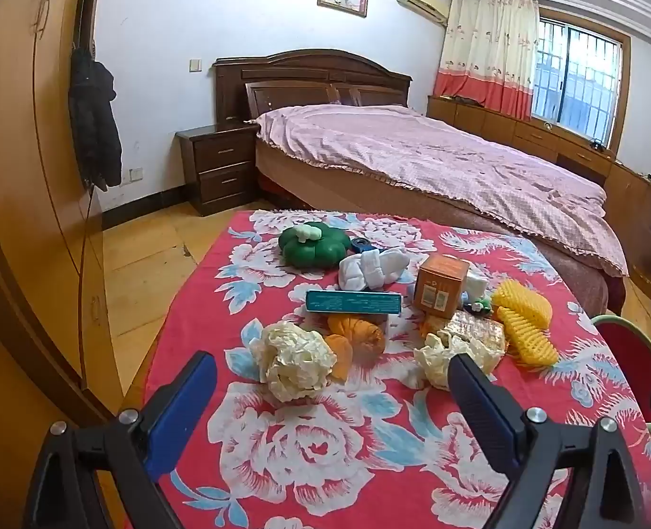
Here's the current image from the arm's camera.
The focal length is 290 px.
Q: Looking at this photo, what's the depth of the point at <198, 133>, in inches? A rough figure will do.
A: about 58 inches
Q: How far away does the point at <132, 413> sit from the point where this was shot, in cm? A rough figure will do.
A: about 6 centimeters
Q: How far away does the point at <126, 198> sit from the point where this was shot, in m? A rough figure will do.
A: about 1.58 meters
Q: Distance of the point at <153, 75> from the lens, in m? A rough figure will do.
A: about 1.29 meters
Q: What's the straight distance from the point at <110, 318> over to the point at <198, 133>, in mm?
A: about 1110 millimeters
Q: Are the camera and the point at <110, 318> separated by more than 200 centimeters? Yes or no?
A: no
